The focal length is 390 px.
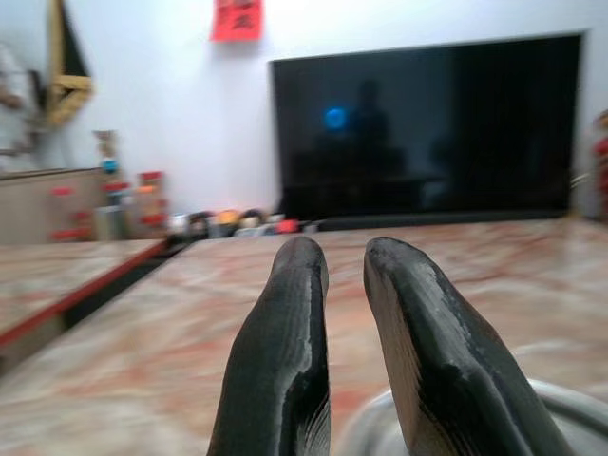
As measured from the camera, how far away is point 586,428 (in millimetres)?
208

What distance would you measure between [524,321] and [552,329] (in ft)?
0.087

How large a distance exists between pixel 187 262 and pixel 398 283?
0.767 metres

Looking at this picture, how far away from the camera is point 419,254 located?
8.5 centimetres

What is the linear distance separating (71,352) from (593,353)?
54.2 cm

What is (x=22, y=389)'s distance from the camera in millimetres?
376

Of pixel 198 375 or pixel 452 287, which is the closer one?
pixel 452 287

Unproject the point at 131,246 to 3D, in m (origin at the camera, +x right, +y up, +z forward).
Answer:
(-0.425, -0.057, 0.937)

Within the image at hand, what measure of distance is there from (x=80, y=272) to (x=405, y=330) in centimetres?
87.2

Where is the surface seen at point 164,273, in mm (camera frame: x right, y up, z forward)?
(-267, -95, 731)

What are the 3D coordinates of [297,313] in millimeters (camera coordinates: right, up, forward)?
(-1, -15, 65)

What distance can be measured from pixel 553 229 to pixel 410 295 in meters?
0.951

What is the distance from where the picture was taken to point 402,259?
0.267ft

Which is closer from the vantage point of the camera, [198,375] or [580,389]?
[580,389]

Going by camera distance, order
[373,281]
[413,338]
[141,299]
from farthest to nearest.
[141,299] → [373,281] → [413,338]

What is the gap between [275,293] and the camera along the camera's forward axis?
0.073 meters

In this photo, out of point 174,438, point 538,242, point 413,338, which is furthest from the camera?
point 538,242

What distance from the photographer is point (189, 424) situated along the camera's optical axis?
30.4cm

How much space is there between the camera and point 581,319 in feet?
1.364

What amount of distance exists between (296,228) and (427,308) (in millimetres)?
1373

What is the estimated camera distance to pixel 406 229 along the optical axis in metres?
0.903

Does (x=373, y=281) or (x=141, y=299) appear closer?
(x=373, y=281)

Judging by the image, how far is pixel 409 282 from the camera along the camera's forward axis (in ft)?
0.239
